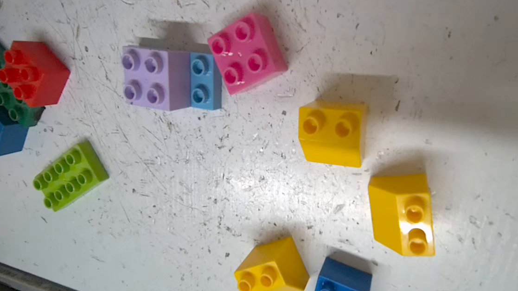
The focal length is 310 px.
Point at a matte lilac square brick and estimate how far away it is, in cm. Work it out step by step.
Position in the image: (156, 69)
Edge pixels: (124, 78), (189, 78)
Size in the image = 189 - 124 = 65 px
Physical size: about 3.6 cm
Depth = focal length * physical size / size in the image = 310 * 3.6 / 65 = 17.2 cm
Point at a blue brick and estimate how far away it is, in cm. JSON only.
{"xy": [344, 283], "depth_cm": 18.6}
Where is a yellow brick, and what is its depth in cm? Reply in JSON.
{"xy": [397, 195], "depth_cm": 15.1}
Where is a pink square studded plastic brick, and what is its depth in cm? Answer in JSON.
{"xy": [246, 48], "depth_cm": 16.6}
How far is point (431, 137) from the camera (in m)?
0.169
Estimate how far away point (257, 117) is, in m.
0.195
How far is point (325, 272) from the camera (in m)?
0.192
